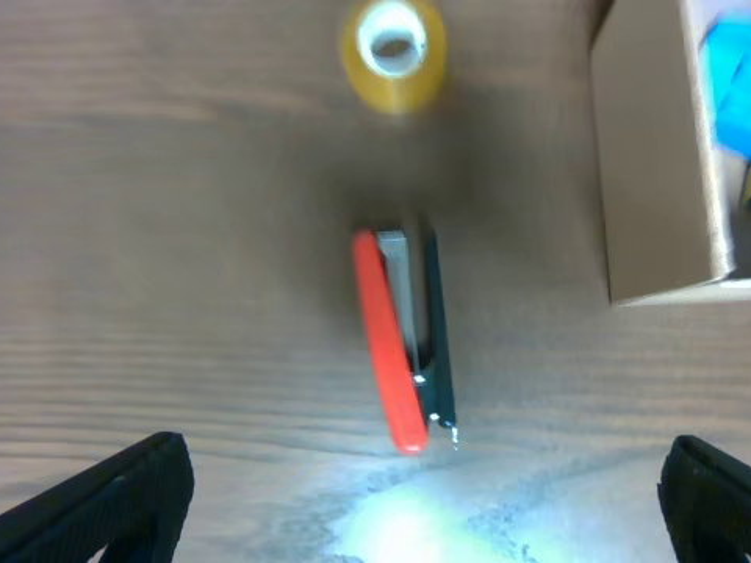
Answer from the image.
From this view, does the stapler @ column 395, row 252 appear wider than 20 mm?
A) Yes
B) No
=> A
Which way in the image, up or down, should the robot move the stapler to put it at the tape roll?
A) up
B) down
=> A
